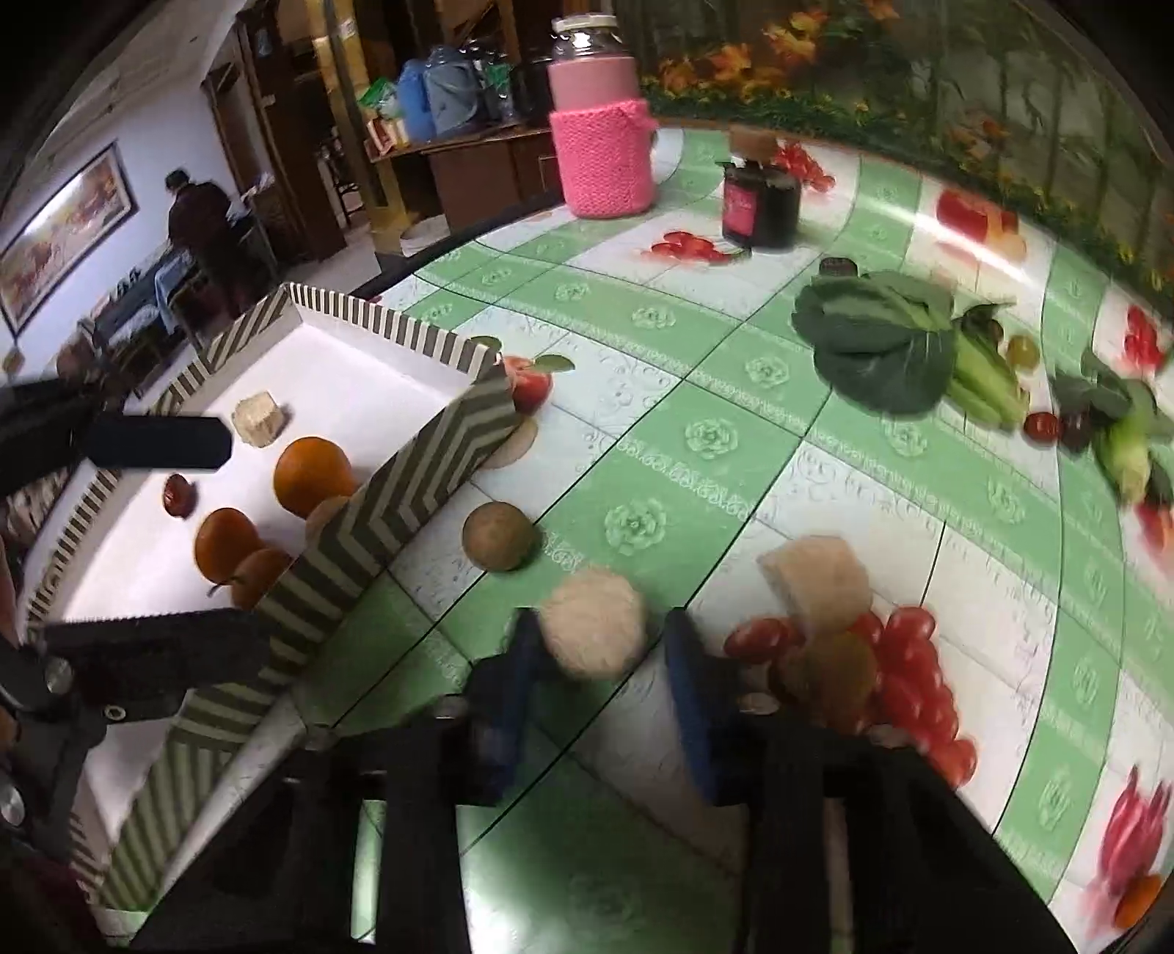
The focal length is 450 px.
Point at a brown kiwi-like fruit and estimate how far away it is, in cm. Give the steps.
Pixel: (500, 536)
Edges: (472, 511), (526, 565)
Apparent size = √((526 - 472)² + (565 - 511)²) = 76 px
True size ≈ 2.4 cm
Depth = focal length × true size / apparent size = 450 × 2.4 / 76 = 14.2 cm
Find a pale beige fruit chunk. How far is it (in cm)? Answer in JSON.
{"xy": [595, 621], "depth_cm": 11.2}
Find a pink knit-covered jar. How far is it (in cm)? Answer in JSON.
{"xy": [600, 147], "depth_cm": 26.4}
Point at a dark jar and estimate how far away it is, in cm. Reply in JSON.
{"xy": [759, 199], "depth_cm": 23.7}
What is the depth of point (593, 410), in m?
0.184
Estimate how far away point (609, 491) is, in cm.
15.9
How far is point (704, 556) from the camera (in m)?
0.141
